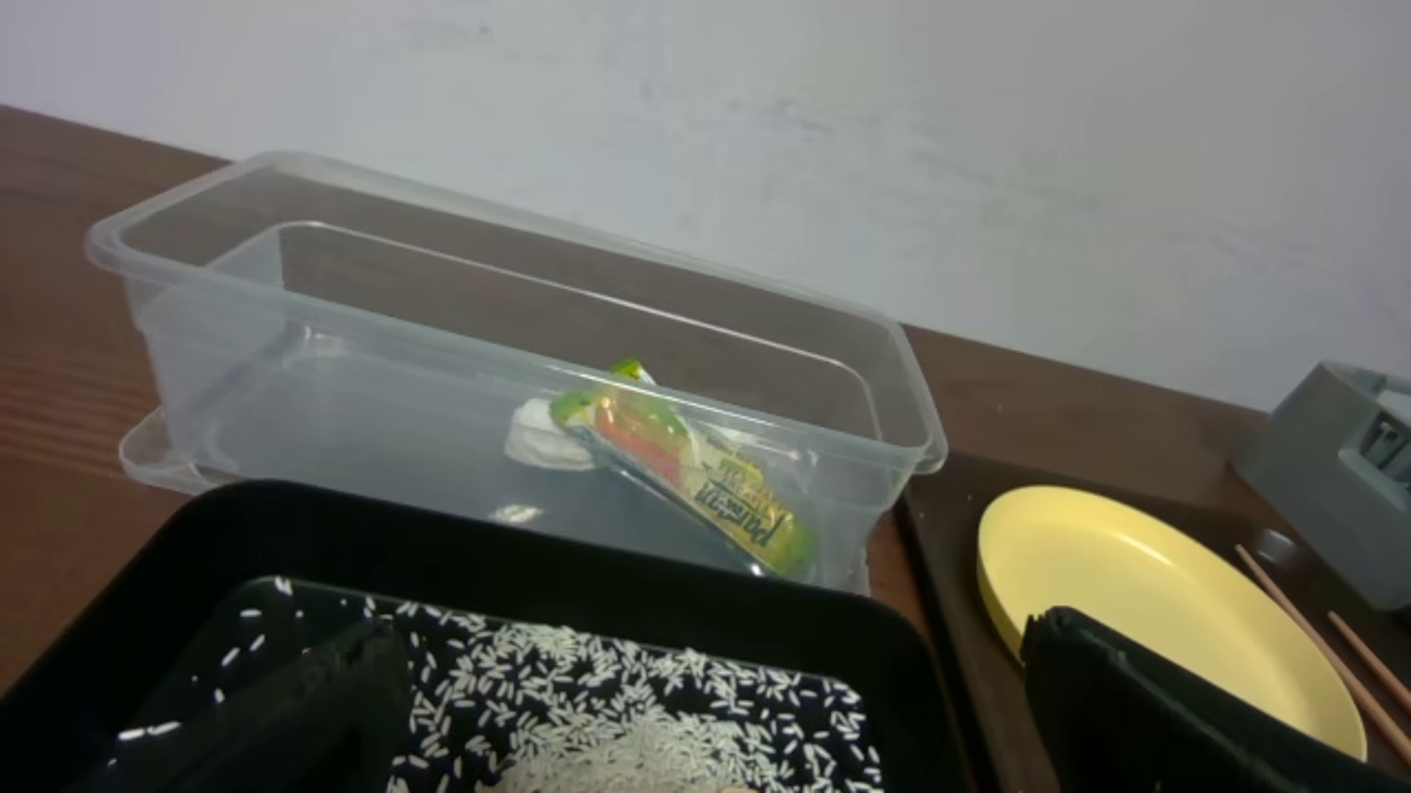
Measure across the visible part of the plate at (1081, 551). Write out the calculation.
Physical size ≈ 18.0 cm
Edges: (980, 552), (1320, 655)
Apparent size = sqrt((1320 - 980)^2 + (655 - 552)^2) = 355 px
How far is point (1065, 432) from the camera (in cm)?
54.7
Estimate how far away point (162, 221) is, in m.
0.263
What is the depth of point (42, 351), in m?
0.335
